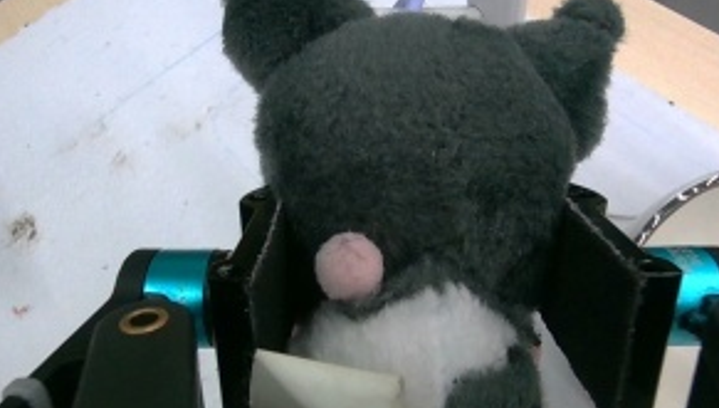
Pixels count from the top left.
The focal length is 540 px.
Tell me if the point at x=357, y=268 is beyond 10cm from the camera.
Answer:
nope
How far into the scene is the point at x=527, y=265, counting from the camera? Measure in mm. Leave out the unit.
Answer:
89
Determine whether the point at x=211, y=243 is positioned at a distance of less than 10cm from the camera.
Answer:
nope
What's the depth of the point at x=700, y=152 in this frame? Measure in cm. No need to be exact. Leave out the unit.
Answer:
28
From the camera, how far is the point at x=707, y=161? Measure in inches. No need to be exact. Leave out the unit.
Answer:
11
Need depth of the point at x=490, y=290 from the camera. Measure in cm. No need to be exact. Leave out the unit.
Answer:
8
